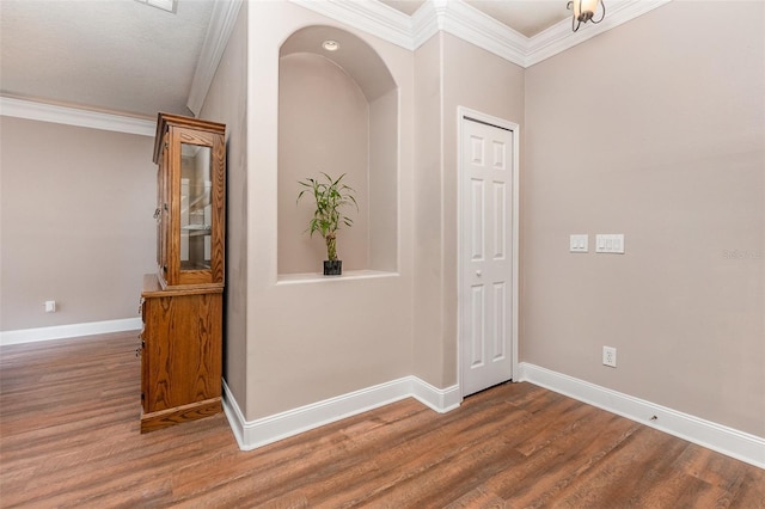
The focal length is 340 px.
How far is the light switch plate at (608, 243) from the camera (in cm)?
236.3
